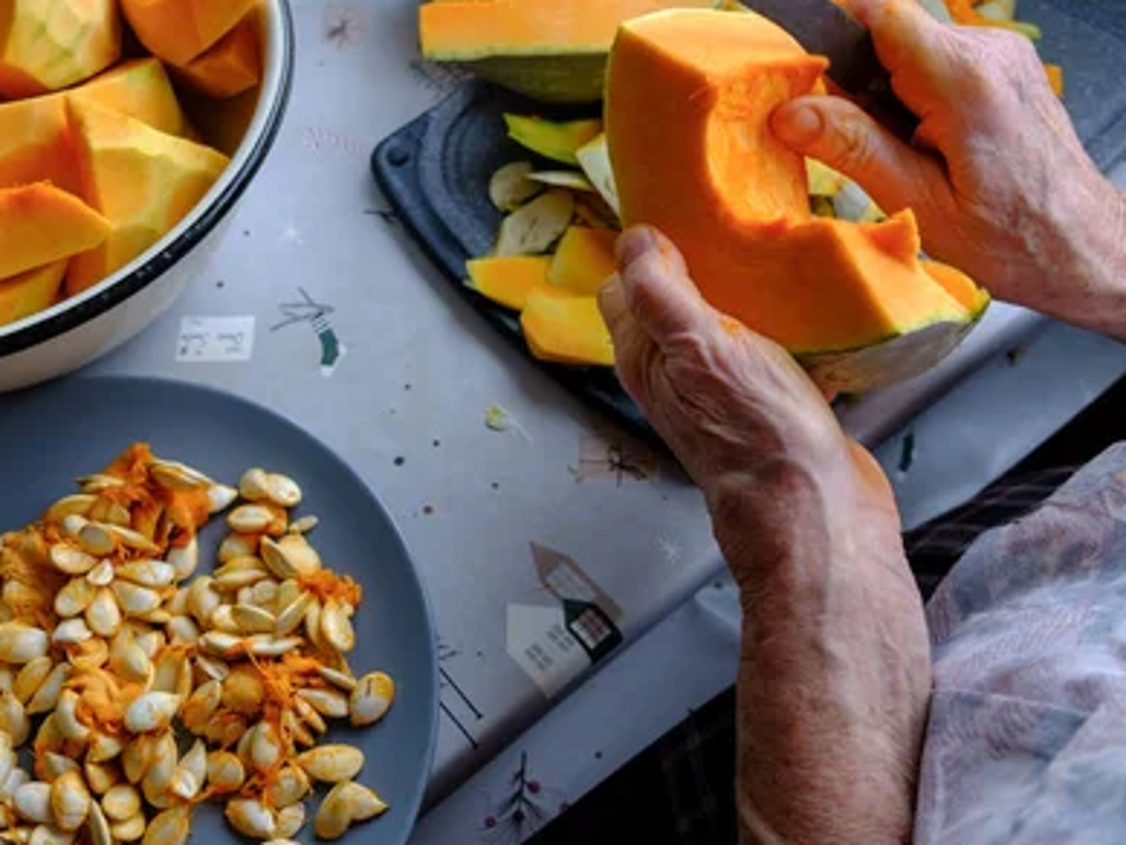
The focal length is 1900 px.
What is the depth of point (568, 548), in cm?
75.3
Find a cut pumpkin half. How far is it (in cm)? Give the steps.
Position in the image: (768, 204)
Opposite edges: (620, 33), (916, 374)
Span in the image = √((916 − 620)² + (374 − 33)²) = 452 px
Actual span ≈ 16.6 cm
Distance from the camera = focal length × actual span ÷ span in the image = 1900 × 16.6 ÷ 452 = 69.8 cm
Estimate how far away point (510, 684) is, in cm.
72.1
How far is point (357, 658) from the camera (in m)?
0.694
